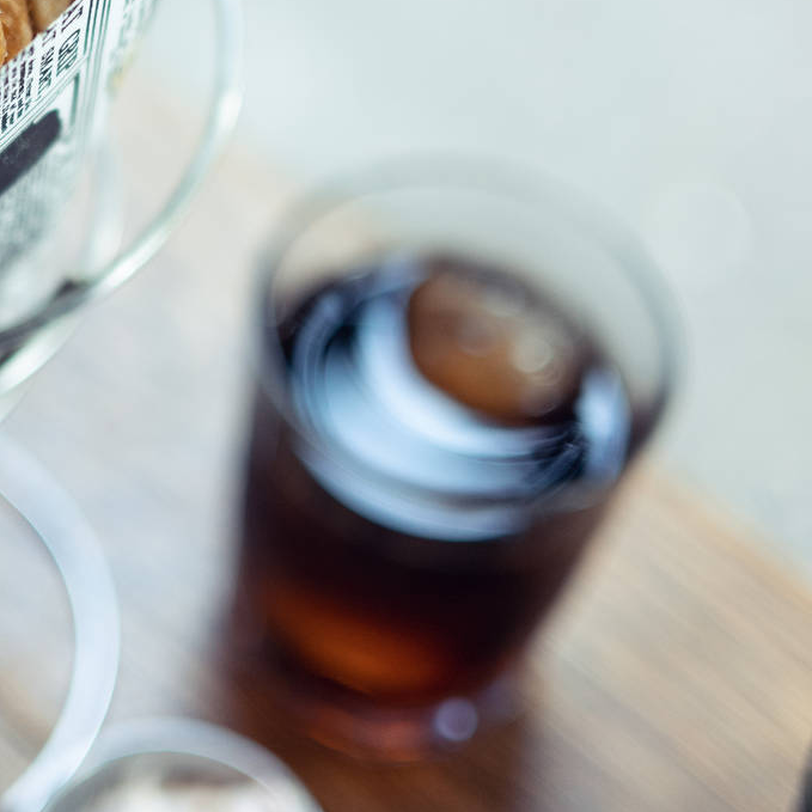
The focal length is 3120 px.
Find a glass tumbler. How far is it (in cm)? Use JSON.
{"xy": [437, 441], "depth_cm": 55.6}
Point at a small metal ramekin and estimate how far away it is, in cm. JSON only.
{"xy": [205, 767], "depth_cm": 55.2}
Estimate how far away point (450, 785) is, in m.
0.562
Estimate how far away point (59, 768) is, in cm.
56.3
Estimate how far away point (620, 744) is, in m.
0.571
